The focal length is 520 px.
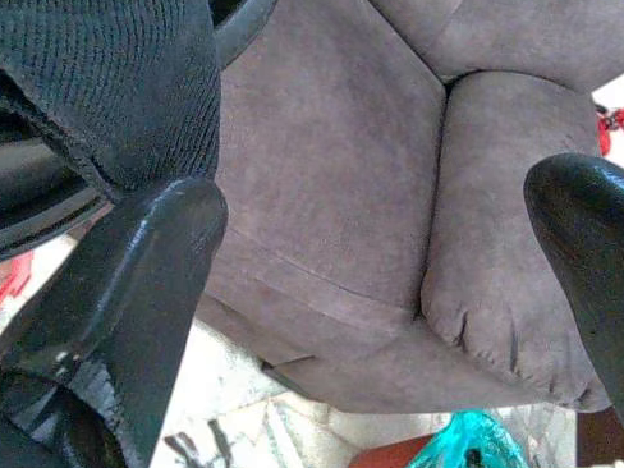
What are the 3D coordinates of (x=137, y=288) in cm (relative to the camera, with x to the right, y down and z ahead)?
(-2.2, 0.7, 6.6)

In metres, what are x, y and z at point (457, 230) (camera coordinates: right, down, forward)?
(0.187, -0.005, 0.662)

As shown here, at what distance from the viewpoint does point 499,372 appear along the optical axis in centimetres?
62.0

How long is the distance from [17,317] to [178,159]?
7.0 cm

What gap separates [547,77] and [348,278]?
556 mm

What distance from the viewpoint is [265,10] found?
0.565ft

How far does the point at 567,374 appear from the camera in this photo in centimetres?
60.5

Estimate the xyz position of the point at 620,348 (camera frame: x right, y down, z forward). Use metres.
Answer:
(0.047, 0.018, 0.079)

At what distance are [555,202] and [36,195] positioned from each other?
5.37 inches

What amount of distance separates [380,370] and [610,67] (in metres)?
0.651

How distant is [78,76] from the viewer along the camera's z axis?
0.086m

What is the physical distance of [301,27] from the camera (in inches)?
25.53

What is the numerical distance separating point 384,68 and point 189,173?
2.249ft

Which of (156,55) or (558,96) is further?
(558,96)

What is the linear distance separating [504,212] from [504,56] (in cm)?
33.8

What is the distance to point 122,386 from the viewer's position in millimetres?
63

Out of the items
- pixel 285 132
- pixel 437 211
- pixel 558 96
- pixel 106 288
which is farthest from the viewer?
pixel 558 96

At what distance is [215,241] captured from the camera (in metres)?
0.104

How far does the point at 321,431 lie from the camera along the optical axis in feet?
3.303

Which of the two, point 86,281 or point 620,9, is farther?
point 620,9

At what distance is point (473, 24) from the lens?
2.686 feet

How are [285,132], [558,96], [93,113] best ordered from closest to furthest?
1. [93,113]
2. [285,132]
3. [558,96]

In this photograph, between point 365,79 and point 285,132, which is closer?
point 285,132
